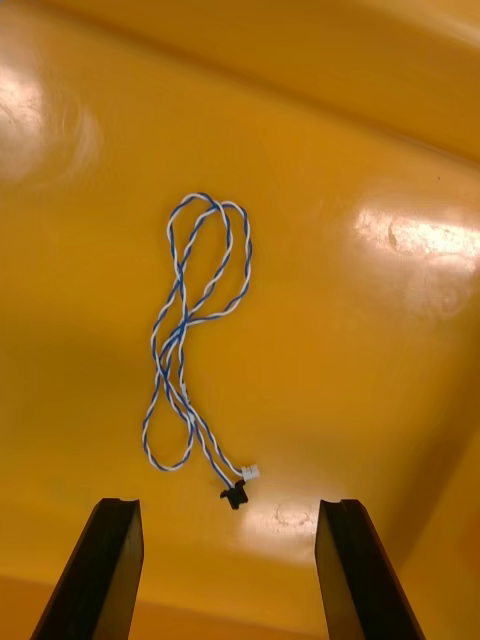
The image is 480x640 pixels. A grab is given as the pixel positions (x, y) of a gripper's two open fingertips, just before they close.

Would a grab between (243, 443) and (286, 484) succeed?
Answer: No

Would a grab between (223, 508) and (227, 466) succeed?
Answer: Yes

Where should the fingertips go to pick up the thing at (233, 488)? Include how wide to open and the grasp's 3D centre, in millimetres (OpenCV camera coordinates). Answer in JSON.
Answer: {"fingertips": [[227, 515], [241, 460]], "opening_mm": 33, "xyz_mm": [1, 85, 198]}

